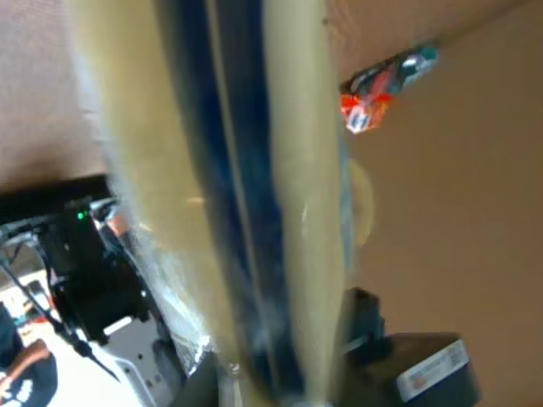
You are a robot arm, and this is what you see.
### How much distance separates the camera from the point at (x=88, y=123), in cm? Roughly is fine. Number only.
33

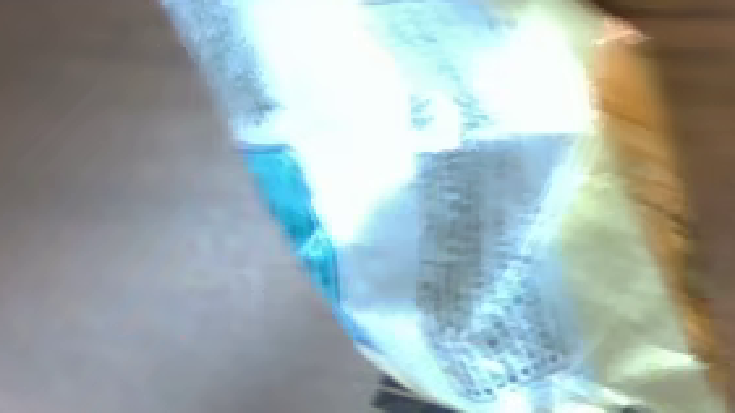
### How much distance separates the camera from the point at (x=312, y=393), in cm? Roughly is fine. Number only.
30

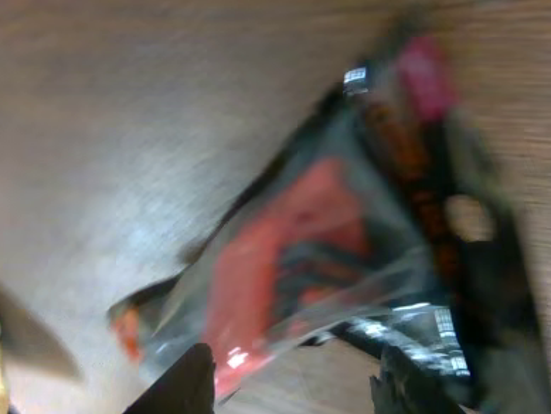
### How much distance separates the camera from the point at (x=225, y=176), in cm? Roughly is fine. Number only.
14

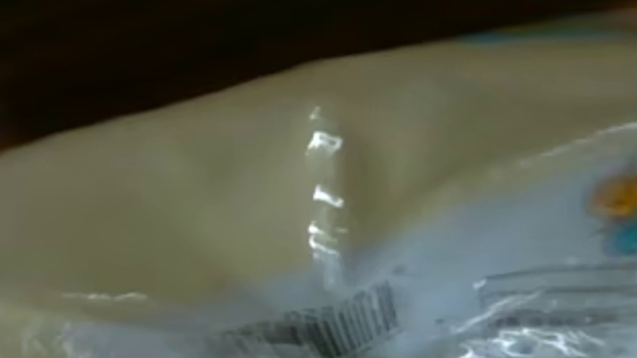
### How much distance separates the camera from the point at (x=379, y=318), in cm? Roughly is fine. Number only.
12

